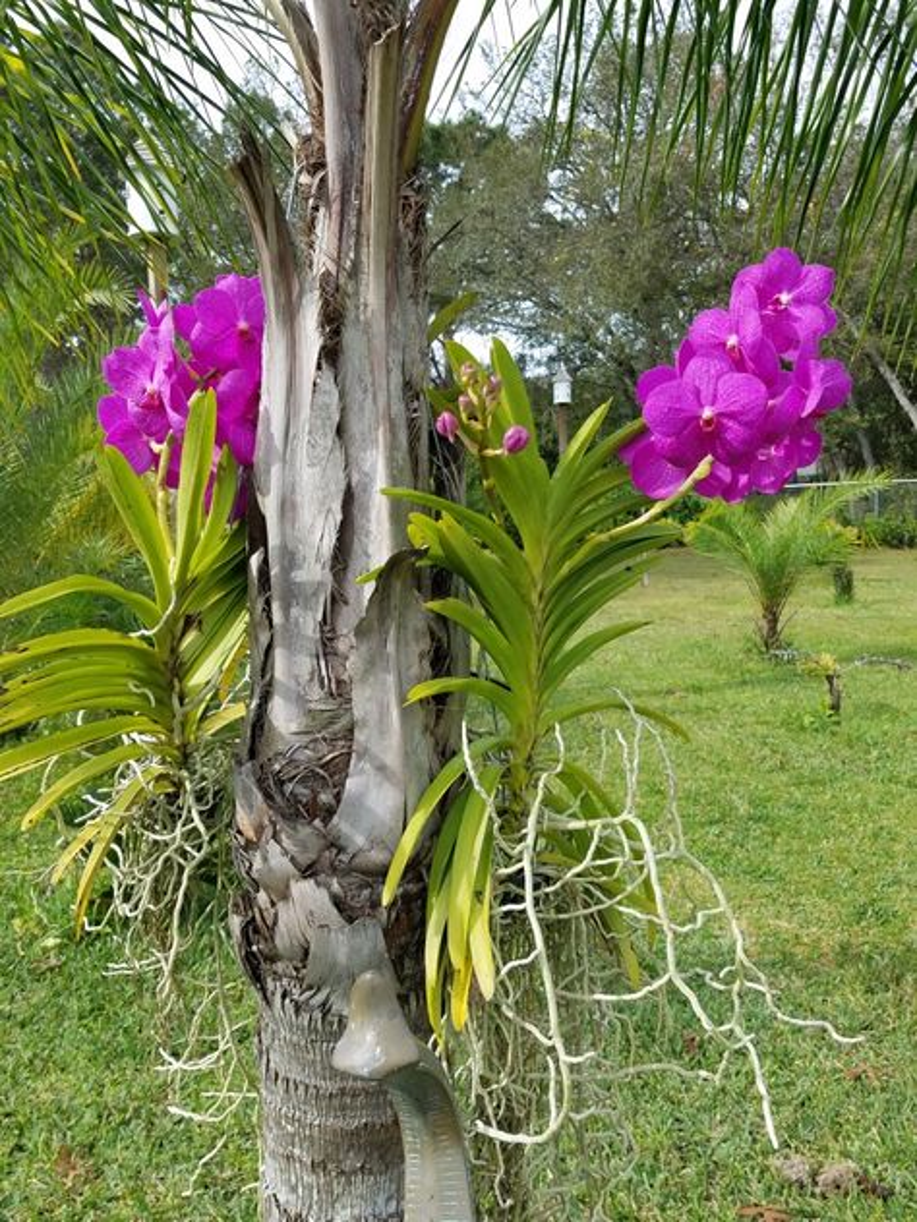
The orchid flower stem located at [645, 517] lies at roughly 1.9 metres from the camera.
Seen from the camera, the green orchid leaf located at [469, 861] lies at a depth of 1.8 metres.
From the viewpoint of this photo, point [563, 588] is 2.0 metres away.
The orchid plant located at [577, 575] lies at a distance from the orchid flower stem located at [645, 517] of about 0.1 metres.
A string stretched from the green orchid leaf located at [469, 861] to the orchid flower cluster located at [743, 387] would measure 0.5 metres.
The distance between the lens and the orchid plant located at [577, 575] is 2.0 metres.
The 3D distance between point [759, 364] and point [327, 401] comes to 0.4 metres.
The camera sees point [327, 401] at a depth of 1.8 metres.
